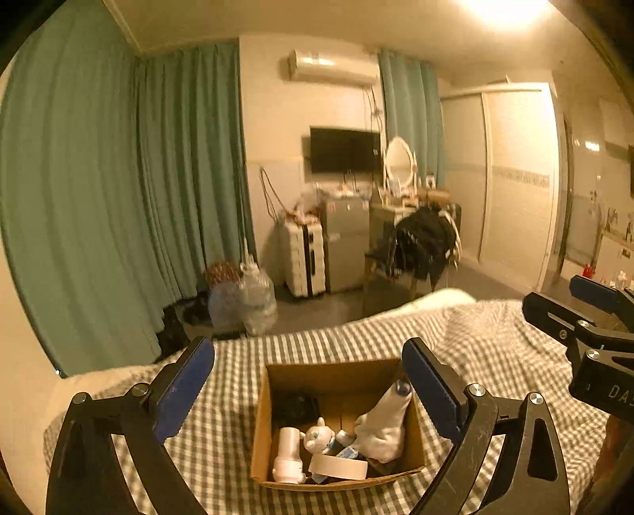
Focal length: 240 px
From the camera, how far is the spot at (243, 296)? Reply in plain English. Close to 1.61 metres.
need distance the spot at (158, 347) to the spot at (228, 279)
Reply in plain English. ~0.88 metres
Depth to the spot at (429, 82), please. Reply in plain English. Looks like 1.98 metres.
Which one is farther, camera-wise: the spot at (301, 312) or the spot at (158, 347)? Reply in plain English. The spot at (301, 312).
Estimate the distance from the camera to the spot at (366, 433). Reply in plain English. It's roughly 0.29 metres from the lens.
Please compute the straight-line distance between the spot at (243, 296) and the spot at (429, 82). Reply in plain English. Estimated: 3.12 metres.
